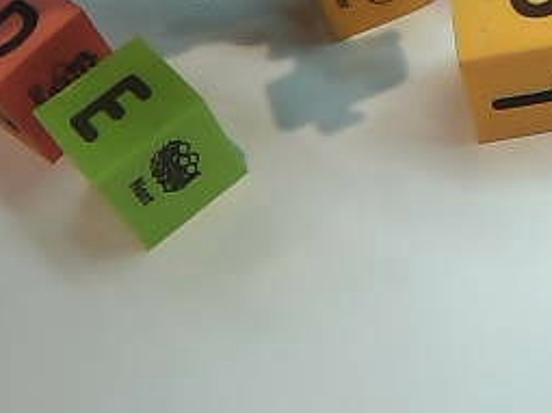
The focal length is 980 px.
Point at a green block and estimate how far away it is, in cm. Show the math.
Position in the image: (130, 122)
Opposite edges: (89, 70), (200, 209)
Apparent size = √((200 − 89)² + (209 − 70)²) = 178 px
Actual size ≈ 6.9 cm
Depth = focal length × actual size / apparent size = 980 × 6.9 / 178 = 38.0 cm
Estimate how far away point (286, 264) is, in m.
0.373
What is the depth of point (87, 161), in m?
0.360
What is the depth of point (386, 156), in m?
0.392
